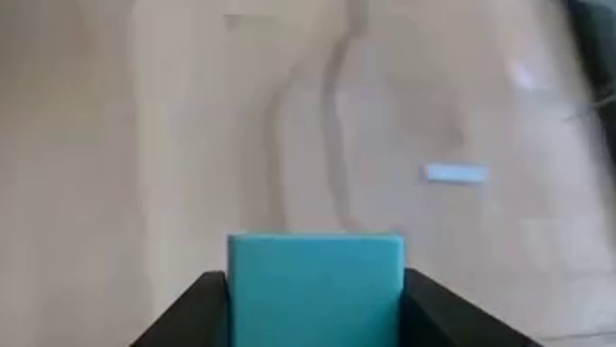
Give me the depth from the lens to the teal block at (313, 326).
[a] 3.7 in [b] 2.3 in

a

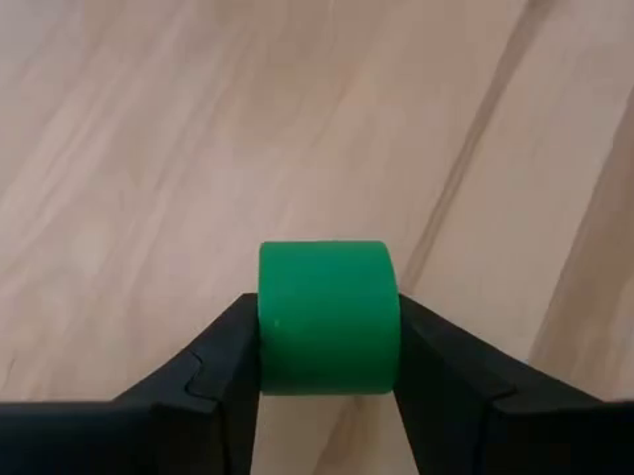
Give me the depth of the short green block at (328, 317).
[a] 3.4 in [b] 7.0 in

a

